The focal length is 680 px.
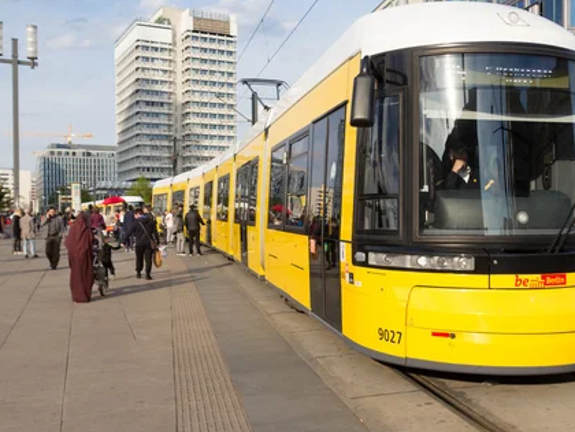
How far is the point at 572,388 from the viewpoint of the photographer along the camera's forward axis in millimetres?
5754

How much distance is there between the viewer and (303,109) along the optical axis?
890 centimetres

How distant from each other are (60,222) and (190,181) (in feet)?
30.5

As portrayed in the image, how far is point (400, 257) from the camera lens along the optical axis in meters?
5.53

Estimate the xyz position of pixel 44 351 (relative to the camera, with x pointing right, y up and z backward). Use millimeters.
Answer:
(-2752, -1538, -7890)

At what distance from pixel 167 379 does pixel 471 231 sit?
125 inches

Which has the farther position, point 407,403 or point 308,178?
point 308,178

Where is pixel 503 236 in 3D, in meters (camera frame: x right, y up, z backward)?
(1.72, -0.16, -5.32)

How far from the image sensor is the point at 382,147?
19.2 feet

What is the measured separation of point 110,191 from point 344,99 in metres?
58.2

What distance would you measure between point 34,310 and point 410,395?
737 cm

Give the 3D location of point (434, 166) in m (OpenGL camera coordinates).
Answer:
(1.21, 0.40, -5.50)

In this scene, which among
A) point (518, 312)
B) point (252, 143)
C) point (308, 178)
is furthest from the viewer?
point (252, 143)

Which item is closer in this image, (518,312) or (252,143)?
(518,312)

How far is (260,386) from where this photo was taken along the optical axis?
20.2ft

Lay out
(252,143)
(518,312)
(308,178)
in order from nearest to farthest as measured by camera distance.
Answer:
(518,312) < (308,178) < (252,143)

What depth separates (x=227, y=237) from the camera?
1819cm

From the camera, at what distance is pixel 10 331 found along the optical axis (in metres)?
9.27

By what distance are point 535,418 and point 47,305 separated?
351 inches

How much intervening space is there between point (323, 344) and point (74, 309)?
5005 mm

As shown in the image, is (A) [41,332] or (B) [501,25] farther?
(A) [41,332]

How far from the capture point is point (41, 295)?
12966 mm

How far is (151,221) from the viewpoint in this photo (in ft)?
48.6
